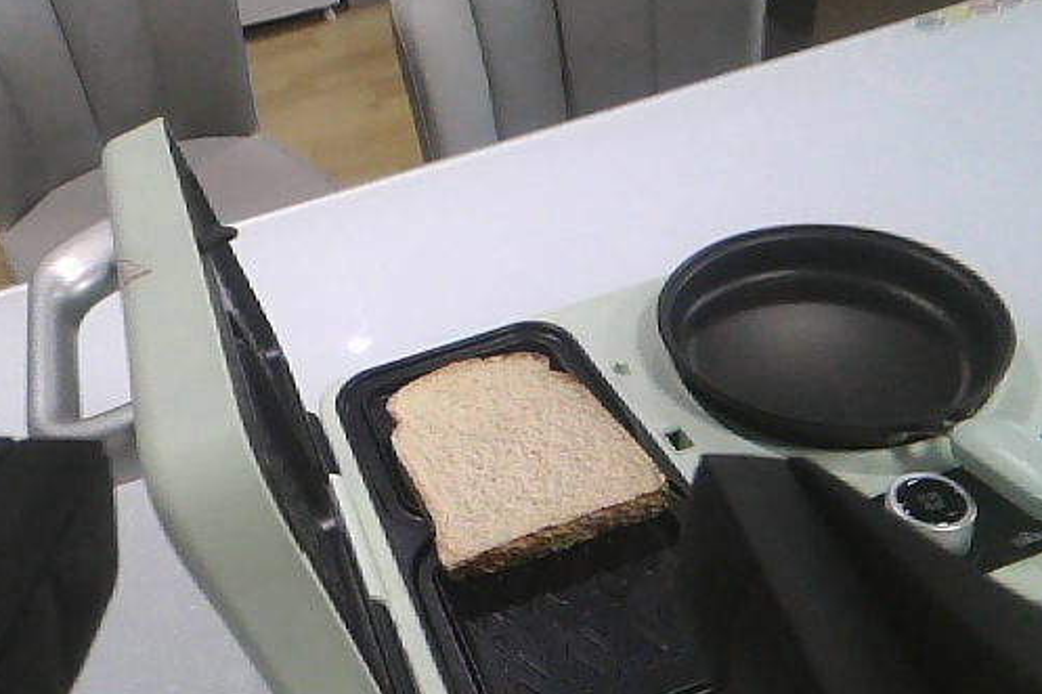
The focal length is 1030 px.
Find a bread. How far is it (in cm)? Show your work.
Position in the image: (521, 466)
Opposite edges: (415, 488), (613, 418)
Size in the image = √((613 − 415)² + (488 − 418)²) = 210 px
Actual size ≈ 10.1 cm
Distance from the camera = focal length × actual size ÷ size in the image = 1030 × 10.1 ÷ 210 = 49.5 cm
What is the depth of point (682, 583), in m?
0.109
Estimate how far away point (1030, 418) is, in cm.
47.0
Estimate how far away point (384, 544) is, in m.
0.468
